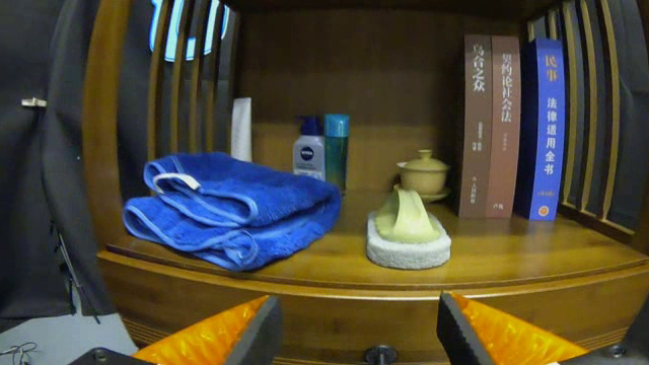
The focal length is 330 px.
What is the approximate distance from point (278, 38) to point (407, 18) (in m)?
0.232

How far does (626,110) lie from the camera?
583mm

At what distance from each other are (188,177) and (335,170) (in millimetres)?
242

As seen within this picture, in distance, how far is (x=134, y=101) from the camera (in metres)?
0.895

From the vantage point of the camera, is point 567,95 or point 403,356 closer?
point 403,356

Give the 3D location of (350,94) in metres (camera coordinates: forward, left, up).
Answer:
(0.543, -0.042, 0.170)

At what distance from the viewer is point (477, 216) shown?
392 mm

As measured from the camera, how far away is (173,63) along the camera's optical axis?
36.9 centimetres

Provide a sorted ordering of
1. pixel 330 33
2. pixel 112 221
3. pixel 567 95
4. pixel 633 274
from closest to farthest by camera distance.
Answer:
1. pixel 633 274
2. pixel 112 221
3. pixel 567 95
4. pixel 330 33

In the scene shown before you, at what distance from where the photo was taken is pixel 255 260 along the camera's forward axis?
24.1 centimetres

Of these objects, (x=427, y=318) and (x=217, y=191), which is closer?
(x=427, y=318)

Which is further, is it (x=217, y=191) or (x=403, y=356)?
(x=217, y=191)

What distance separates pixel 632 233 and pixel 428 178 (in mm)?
292

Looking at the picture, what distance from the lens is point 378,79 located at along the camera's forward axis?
1.743ft

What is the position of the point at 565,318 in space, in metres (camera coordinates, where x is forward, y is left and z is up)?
(0.200, -0.194, -0.136)

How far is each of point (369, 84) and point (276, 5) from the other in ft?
0.762

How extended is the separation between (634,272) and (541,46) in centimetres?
32.4

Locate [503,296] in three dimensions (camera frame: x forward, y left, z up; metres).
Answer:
(0.203, -0.127, -0.098)

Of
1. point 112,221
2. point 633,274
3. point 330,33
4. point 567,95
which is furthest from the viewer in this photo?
point 330,33

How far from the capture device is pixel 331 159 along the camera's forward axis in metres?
0.489

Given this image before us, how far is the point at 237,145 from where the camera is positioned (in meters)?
0.501

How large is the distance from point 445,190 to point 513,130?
0.493 ft

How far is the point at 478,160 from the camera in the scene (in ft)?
1.245
